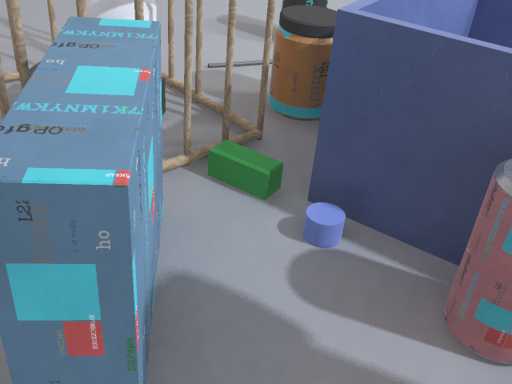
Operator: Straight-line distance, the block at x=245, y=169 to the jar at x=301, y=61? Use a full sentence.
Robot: The direct distance between the block at x=245, y=169 and the jar at x=301, y=61 works out to 0.165m.
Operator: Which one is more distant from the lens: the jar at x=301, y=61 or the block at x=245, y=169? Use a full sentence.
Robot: In terms of distance to the camera, between the jar at x=301, y=61 and the block at x=245, y=169 the larger belongs to the jar.
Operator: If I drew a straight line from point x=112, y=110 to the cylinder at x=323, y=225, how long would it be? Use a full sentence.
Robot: A string stretched from point x=112, y=110 to the cylinder at x=323, y=225 would measure 0.217m.
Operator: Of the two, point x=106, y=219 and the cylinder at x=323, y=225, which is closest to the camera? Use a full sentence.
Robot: Of point x=106, y=219 and the cylinder at x=323, y=225, the shallower in depth is point x=106, y=219.
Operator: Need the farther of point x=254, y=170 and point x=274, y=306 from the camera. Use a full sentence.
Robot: Comparing point x=254, y=170 with point x=274, y=306, the object at greater depth is point x=254, y=170.
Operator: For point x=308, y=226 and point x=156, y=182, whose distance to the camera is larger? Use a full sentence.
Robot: Between point x=308, y=226 and point x=156, y=182, the object deeper in the scene is point x=308, y=226.
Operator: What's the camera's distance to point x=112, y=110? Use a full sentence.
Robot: Measured from the camera, point x=112, y=110 is 0.270m away.
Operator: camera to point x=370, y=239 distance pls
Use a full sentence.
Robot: The distance between the camera and point x=370, y=239 comes out to 0.465m.
